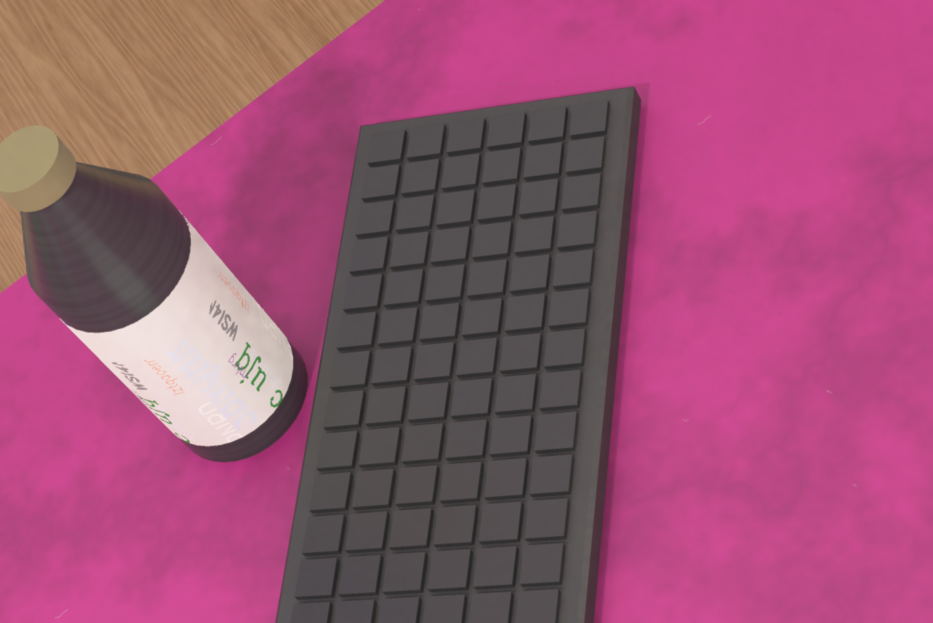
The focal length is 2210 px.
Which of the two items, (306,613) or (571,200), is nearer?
(306,613)

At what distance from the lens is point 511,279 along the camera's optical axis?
0.913 m

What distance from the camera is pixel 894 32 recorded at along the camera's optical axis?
0.928 m

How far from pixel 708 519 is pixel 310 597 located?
0.160 meters

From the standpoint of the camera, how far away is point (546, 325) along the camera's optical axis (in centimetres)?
89.7

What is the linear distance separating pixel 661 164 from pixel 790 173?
0.058 m

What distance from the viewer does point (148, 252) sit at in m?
0.839

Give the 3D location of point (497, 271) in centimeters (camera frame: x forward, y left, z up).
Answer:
(91.8, -1.3, 1.7)

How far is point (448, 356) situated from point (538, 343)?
39 millimetres

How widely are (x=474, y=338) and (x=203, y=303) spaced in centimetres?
11.4

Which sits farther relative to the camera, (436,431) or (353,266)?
(353,266)

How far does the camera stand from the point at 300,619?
2.832 ft

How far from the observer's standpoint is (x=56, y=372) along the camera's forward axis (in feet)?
3.294

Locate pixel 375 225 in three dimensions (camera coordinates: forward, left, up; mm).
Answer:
(956, 39, 37)

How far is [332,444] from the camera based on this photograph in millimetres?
902

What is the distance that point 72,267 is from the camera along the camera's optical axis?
832 mm
